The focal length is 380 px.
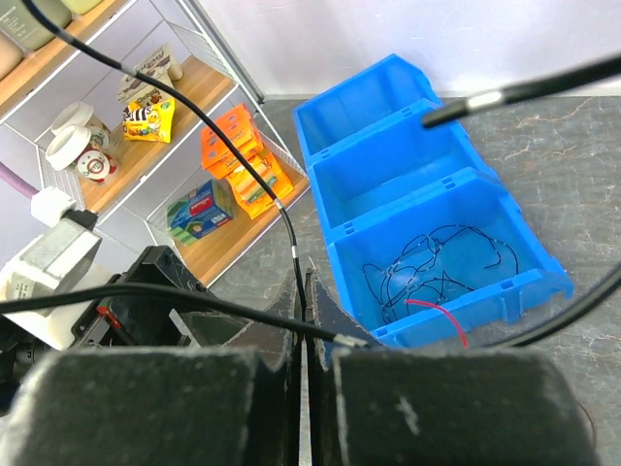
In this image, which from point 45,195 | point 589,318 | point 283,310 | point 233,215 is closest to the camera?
point 283,310

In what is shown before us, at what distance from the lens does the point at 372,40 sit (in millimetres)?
698

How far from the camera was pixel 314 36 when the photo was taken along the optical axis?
75.1 centimetres

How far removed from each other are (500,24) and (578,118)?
18.2 centimetres

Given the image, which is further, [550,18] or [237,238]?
[237,238]

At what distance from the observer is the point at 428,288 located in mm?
518

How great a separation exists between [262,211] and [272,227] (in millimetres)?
39

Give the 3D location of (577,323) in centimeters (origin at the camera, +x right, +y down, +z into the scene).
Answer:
(30.4, 10.2, 42.4)

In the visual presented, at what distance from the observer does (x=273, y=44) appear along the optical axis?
2.695ft

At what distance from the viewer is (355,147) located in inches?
22.81

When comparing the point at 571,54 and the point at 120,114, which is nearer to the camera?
the point at 571,54

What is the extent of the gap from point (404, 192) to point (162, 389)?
2.024 feet

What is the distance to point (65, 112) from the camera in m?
0.580

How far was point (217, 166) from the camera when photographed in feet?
2.173

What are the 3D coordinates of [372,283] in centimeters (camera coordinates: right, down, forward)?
(9.2, 7.3, 55.0)

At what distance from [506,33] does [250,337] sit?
26.17 inches

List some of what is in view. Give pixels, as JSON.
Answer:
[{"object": "black wire", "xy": [292, 243]}]

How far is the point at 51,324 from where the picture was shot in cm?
22.2
